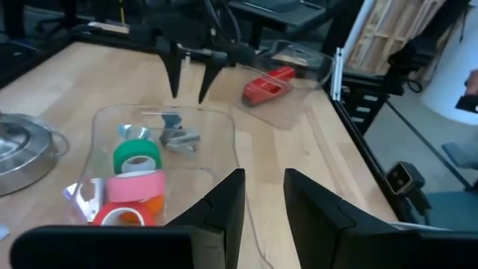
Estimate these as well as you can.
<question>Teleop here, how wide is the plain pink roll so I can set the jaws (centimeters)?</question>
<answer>3.2</answer>
